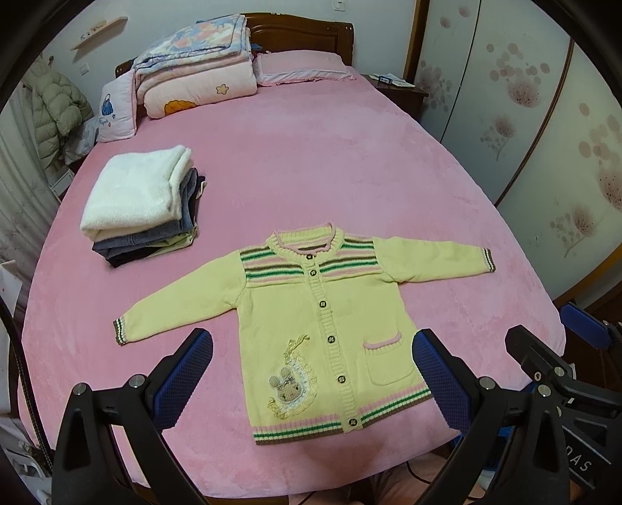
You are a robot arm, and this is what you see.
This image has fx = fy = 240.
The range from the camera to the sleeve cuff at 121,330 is 35 cm.
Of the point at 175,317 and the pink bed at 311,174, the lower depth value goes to the point at 175,317.
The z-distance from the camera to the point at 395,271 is 42 cm.
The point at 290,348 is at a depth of 36 cm.
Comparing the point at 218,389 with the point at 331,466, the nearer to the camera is the point at 331,466.
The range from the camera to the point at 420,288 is 41 cm.
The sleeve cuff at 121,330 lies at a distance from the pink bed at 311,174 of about 57 cm.
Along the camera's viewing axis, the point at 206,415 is 29 cm out.
